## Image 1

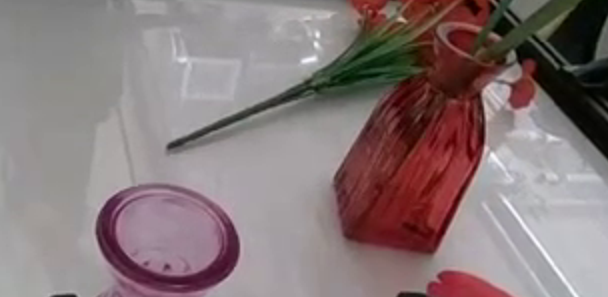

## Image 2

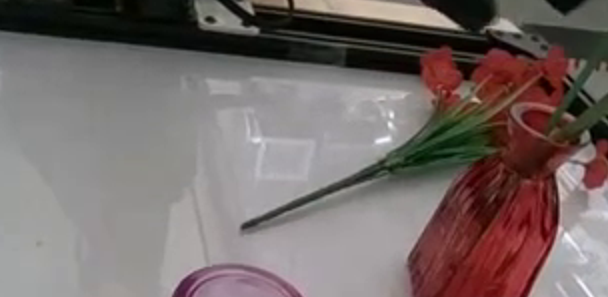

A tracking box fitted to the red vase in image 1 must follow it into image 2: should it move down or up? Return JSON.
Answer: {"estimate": "down"}
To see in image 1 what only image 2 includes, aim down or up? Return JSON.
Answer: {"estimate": "up"}
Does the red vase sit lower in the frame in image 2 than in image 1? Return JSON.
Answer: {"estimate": "yes"}
